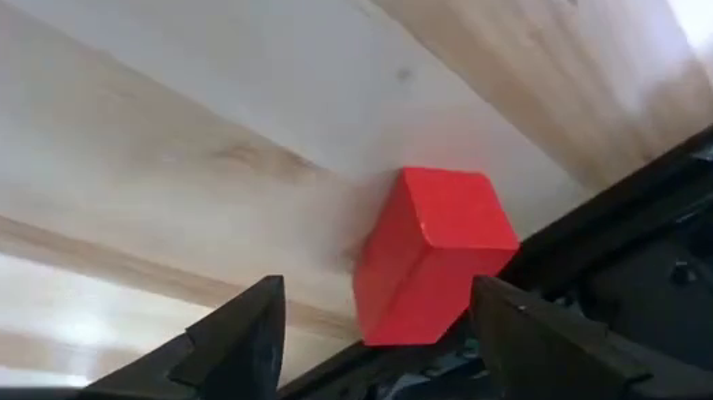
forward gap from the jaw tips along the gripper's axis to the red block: 13 millimeters.
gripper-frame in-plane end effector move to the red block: 16 millimeters right, 9 millimeters up.
